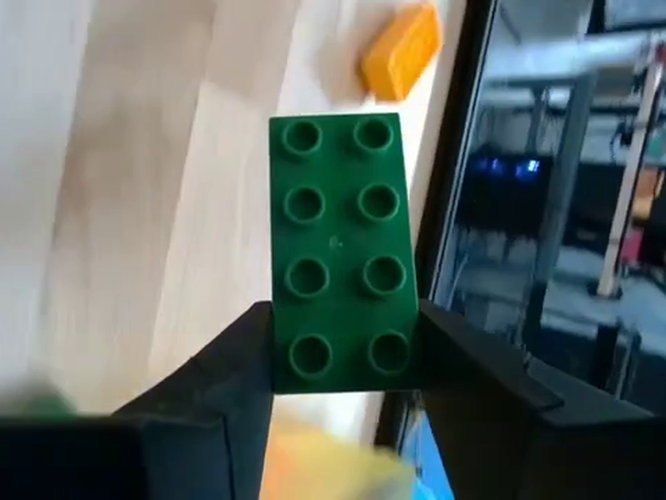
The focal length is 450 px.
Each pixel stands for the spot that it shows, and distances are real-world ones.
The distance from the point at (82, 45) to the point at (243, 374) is 13.2 centimeters.
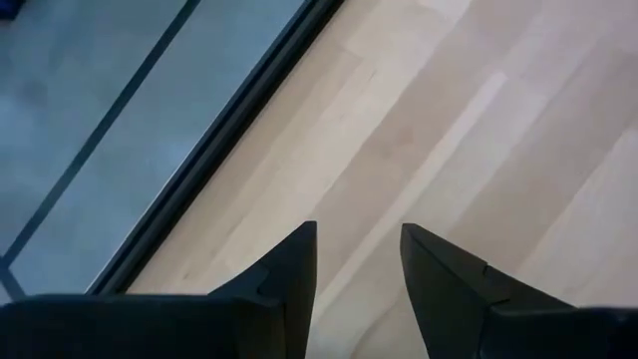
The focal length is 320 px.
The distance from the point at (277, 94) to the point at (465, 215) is 19.0 centimeters.
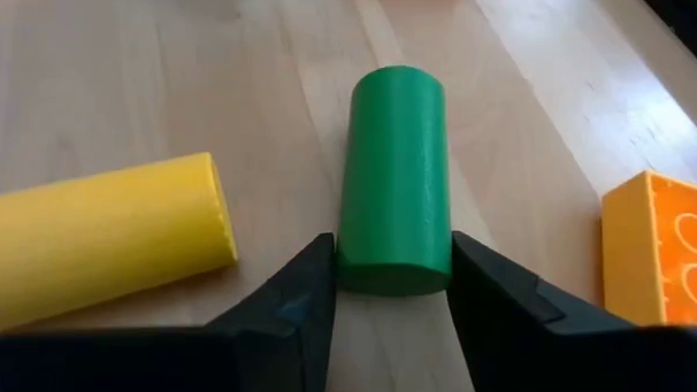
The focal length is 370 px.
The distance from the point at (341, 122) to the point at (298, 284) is 7.7 centimeters.
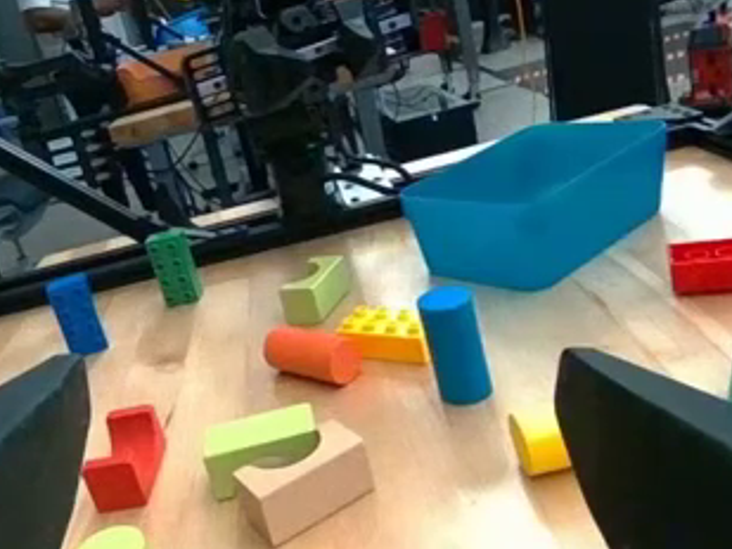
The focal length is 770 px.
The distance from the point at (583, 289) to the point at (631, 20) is 328.1 centimeters.
